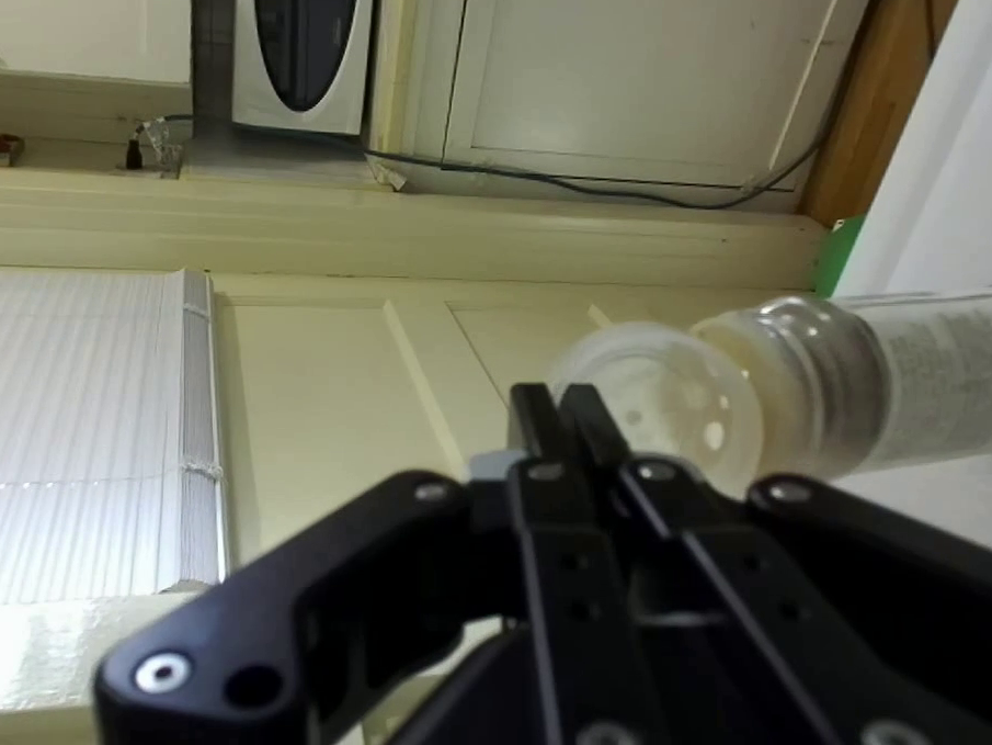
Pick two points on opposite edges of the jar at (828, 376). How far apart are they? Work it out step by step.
Actual size ≈ 4.3 cm
Edge pixels: (818, 299), (843, 476)
Apparent size = √((843 − 818)² + (476 − 299)²) = 179 px
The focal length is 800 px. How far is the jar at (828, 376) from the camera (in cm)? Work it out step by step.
Distance from the camera = focal length × actual size ÷ apparent size = 800 × 4.3 ÷ 179 = 19.2 cm
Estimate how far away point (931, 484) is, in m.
0.253
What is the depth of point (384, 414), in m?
1.081
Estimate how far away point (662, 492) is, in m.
0.120
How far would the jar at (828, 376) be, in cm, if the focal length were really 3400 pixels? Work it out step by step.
Distance from the camera = focal length × actual size ÷ apparent size = 3400 × 4.3 ÷ 179 = 81.7 cm
